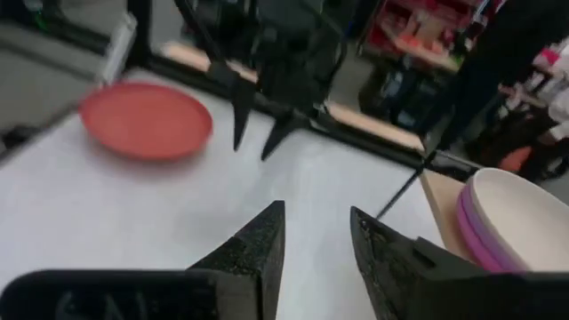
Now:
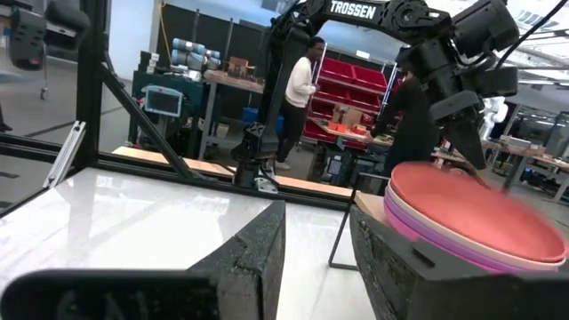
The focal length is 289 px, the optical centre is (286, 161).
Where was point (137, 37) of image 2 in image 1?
out of view
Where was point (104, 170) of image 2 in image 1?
[152, 71]
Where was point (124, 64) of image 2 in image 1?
out of view
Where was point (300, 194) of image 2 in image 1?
[351, 133]
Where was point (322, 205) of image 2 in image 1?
[372, 152]
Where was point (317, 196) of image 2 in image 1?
[370, 138]
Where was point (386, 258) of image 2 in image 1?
on the gripper
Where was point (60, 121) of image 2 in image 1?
out of view
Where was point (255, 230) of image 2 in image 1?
on the gripper
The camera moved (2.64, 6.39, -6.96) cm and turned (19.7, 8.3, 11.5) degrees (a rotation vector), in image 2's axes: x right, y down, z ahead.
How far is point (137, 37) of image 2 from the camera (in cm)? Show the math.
Match in image 1: out of view, so can't triangulate
Depth by eye ≈ 399.1 cm
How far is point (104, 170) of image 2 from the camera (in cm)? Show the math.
Match in image 1: (152, 71)
Lens distortion: small
Without the rotation = (152, 71) rotated by (-19.7, -8.3, -11.5) degrees = (96, 204)
Parallax in y = 204 − 170 = 34 px
Pixels from centre = 204 − 161 = 43 px
Depth = (focal length × move down − pixels from centre × move ahead) / parallax = (289 × 6.39 − 43 × (-6.96)) / 34 = (1846.71 − (-299.28)) / 34 = 2145.99 / 34 = 63.1 cm
